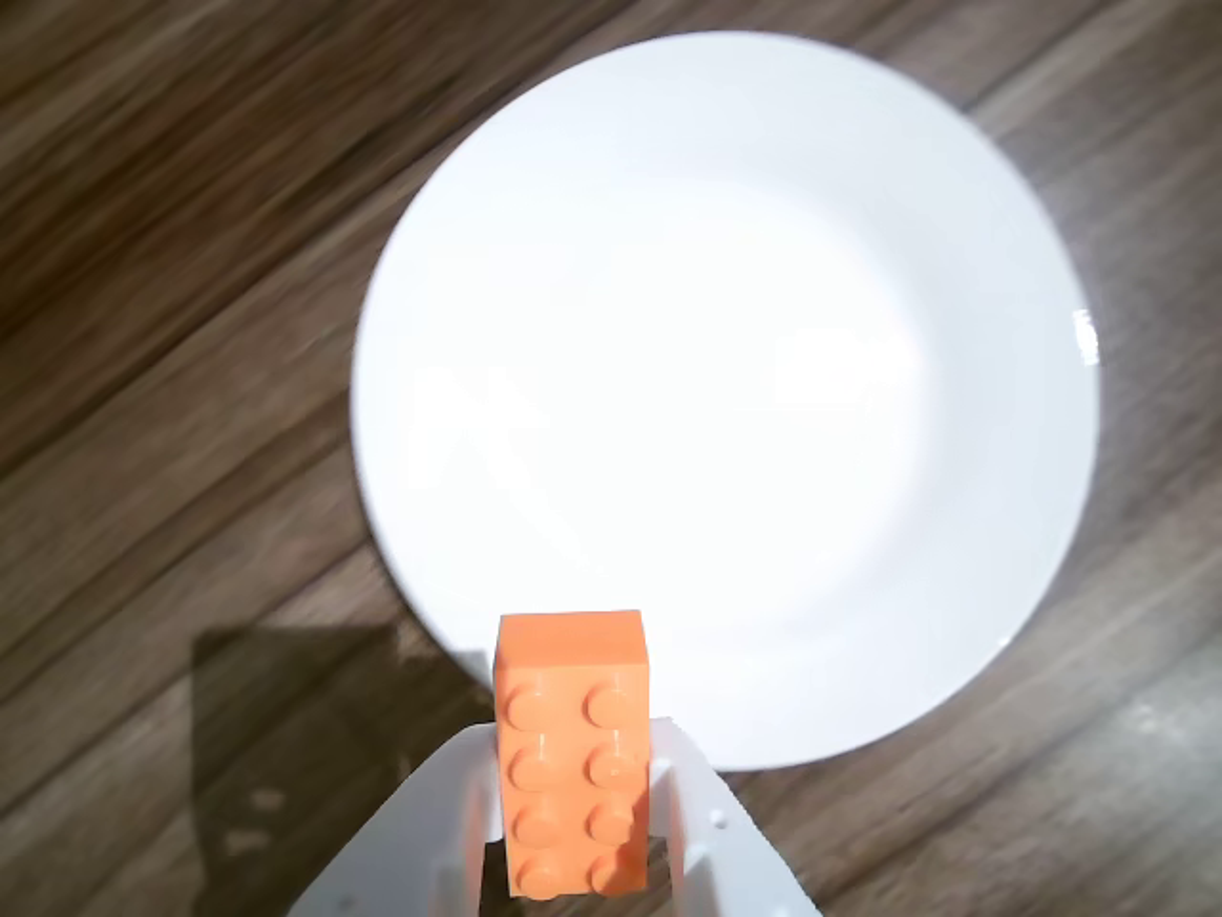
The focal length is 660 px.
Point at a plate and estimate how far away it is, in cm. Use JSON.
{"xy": [764, 249], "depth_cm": 18.2}
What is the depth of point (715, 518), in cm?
17.5
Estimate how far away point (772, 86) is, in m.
0.176
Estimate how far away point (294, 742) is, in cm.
18.9
